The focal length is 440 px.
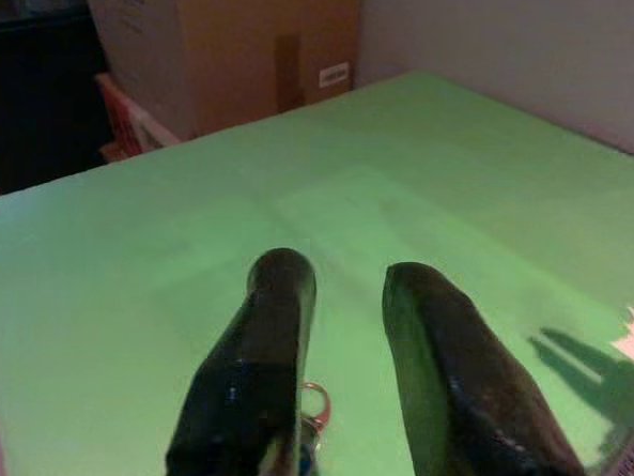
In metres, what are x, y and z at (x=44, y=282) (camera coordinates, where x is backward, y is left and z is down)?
(-0.302, 0.196, 0.033)

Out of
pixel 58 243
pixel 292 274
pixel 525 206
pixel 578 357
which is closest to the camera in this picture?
pixel 292 274

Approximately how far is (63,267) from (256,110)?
391 millimetres

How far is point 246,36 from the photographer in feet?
1.819

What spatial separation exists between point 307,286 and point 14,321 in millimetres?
277

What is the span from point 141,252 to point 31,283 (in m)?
0.078

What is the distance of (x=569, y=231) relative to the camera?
14.63 inches

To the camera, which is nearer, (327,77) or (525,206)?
(525,206)

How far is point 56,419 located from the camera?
230mm

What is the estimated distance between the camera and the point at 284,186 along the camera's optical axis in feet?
1.315

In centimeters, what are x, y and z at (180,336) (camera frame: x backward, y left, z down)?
(-27.3, 8.8, 6.4)

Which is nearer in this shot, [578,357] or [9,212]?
[578,357]

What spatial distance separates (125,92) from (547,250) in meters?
0.704

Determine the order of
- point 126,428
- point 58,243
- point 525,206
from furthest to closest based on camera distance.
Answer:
point 525,206
point 58,243
point 126,428

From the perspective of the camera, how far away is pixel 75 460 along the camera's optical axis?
0.704ft

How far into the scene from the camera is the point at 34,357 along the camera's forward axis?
0.257m

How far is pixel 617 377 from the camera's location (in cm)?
26.5

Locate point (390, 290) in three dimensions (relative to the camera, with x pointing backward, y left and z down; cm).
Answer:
(-9.9, -1.7, 1.2)

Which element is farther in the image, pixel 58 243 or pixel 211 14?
pixel 211 14

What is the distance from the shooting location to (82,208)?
0.367 meters

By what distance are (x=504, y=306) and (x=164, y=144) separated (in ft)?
1.730

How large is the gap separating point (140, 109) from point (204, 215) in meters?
0.440

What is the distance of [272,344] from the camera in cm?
6.3
